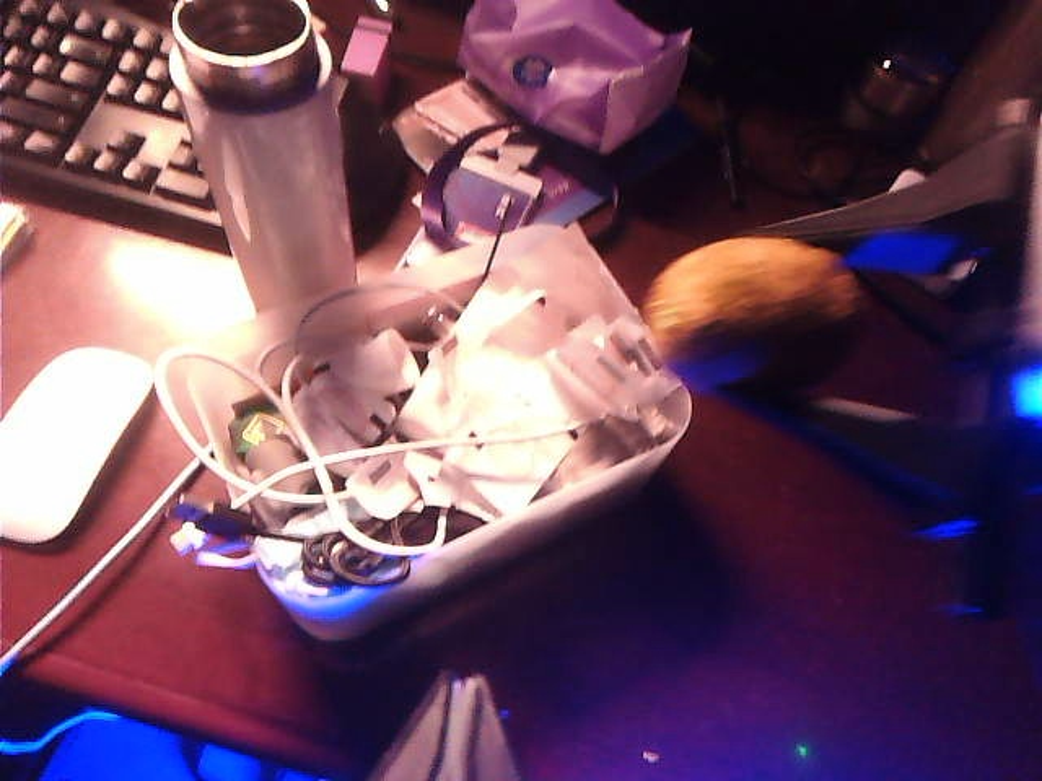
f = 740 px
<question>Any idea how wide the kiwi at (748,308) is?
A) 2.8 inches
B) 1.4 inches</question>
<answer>A) 2.8 inches</answer>
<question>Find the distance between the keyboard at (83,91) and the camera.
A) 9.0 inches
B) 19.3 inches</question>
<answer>B) 19.3 inches</answer>
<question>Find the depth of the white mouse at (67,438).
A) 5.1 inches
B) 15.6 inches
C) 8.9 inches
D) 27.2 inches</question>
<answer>B) 15.6 inches</answer>
